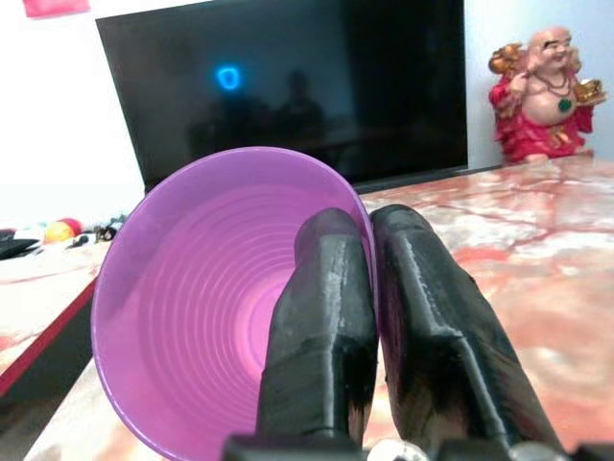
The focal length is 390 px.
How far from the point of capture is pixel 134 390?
9.4 cm

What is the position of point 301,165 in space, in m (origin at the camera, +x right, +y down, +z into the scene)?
(-0.002, -0.017, 0.103)

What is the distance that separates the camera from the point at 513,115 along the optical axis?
1.17 metres

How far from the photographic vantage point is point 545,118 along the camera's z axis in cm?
116.4

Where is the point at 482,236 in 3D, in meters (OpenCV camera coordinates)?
(0.234, 0.012, 0.511)

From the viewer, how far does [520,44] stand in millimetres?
1220

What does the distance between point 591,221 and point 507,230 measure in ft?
0.36

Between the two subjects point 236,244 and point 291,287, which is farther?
point 236,244

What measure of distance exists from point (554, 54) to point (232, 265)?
138.9 centimetres

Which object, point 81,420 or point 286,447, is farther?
point 81,420

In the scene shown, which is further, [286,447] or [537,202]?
[537,202]

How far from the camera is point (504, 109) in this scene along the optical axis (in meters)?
1.14

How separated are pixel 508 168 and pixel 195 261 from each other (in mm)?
907

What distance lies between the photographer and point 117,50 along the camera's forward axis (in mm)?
1066

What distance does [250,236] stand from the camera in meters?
0.13

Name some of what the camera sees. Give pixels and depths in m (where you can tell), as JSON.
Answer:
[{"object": "large black television screen", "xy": [288, 86]}, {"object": "translucent purple plastic cup", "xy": [216, 288], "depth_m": 0.133}]

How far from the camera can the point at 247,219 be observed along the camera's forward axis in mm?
127
